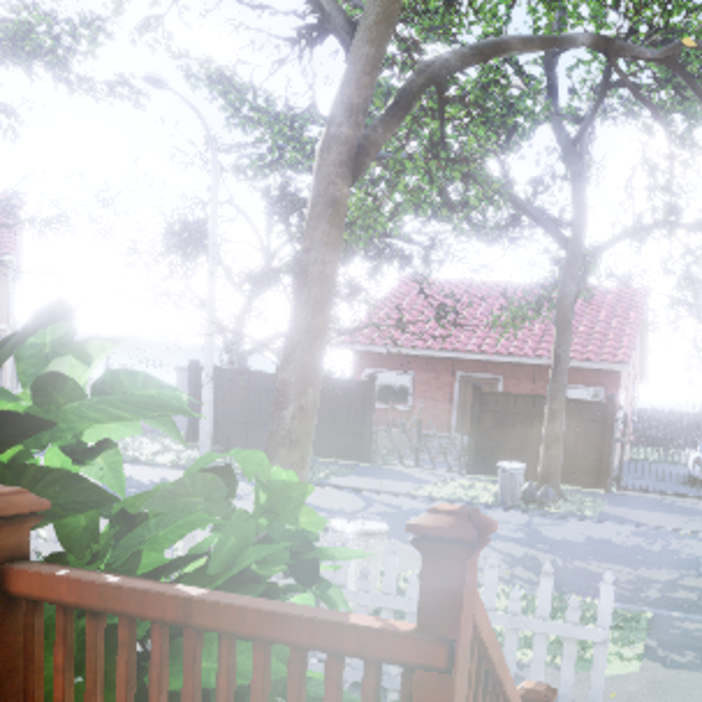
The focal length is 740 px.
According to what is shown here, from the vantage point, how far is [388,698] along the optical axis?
5022 millimetres

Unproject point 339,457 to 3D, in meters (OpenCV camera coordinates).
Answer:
(-0.25, 3.31, 22.42)

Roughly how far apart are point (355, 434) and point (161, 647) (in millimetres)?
20718

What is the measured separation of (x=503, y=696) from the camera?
1824mm

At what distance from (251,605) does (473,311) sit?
1102 inches

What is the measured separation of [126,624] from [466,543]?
2.64 ft

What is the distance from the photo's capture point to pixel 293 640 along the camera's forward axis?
4.78 feet

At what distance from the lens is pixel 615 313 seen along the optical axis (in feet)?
88.8

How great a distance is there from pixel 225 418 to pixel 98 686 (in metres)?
22.7

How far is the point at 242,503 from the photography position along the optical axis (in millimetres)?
14497

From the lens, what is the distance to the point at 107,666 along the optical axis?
2494 mm

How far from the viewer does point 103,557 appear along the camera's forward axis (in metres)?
2.85

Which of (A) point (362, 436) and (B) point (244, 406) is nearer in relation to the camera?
(A) point (362, 436)

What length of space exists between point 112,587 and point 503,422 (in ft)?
63.4

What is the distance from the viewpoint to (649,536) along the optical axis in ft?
43.4

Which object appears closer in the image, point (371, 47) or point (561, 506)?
point (371, 47)

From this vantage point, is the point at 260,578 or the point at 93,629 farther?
the point at 260,578

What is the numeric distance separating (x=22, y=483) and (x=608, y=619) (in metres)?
3.60

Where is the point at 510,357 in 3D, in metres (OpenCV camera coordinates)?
(5.57, 0.34, 25.38)

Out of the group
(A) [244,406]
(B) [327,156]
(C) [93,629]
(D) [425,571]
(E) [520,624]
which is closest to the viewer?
(D) [425,571]

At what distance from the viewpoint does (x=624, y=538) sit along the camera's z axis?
1284 centimetres

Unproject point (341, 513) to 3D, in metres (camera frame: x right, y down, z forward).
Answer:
(-0.13, 3.14, 14.03)

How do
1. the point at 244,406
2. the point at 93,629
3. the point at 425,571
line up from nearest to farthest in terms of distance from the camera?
the point at 425,571, the point at 93,629, the point at 244,406
